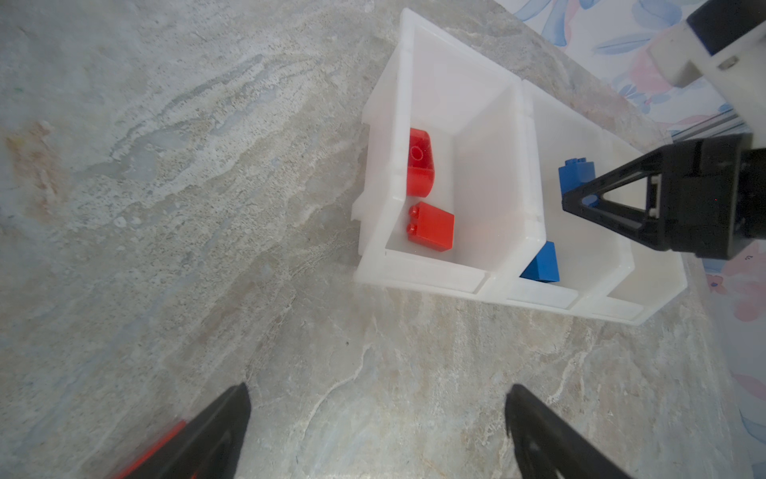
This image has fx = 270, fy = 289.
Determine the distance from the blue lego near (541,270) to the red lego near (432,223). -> About 11.9 centimeters
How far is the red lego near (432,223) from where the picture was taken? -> About 24.0 centimeters
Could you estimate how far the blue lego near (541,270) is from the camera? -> About 26.2 centimeters
